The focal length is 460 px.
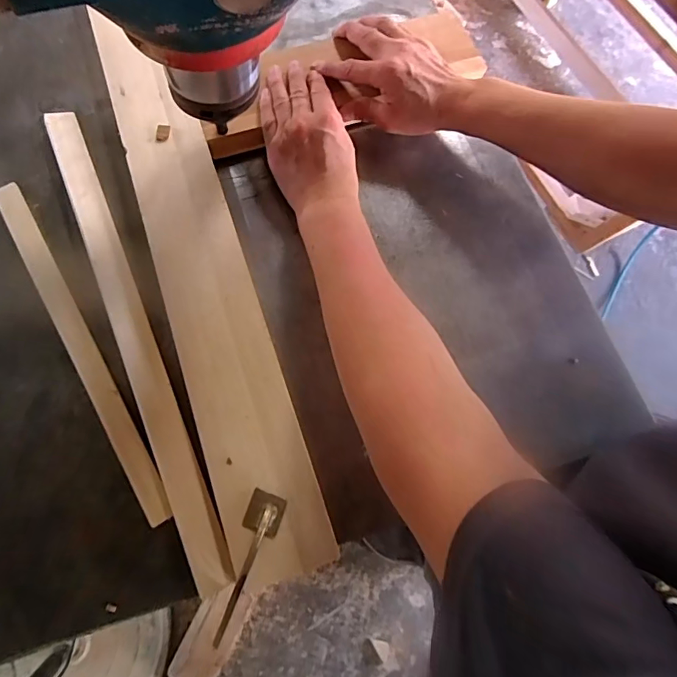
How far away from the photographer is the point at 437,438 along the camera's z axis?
0.917ft

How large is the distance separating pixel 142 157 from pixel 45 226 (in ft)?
0.393

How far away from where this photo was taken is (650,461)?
1.138ft

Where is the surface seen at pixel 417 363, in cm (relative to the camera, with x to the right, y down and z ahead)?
(4.8, 1.3, 31.4)

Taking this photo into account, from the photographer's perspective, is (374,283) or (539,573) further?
(374,283)

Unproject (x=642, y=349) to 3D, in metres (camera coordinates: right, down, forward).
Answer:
(0.854, 0.011, 1.475)

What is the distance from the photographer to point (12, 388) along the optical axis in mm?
382

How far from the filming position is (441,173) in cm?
49.6

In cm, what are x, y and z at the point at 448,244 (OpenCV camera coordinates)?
(10.8, -10.0, 47.7)

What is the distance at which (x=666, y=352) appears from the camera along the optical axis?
1463 mm

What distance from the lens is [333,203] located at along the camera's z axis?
0.404 meters

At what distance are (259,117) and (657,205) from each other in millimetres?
356

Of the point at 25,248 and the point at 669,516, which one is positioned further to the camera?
the point at 25,248

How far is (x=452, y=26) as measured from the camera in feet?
1.631

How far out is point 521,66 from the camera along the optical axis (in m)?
1.694

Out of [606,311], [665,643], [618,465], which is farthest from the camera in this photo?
[606,311]

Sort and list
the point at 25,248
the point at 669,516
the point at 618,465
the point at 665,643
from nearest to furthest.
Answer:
the point at 665,643 < the point at 669,516 < the point at 618,465 < the point at 25,248

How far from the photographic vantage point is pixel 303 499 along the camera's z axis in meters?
0.383

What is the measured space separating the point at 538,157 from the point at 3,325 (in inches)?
20.54

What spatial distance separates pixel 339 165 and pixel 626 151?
9.09 inches

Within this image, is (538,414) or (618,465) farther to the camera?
(538,414)

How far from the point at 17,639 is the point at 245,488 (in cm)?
20.7

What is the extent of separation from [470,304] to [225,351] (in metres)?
0.241
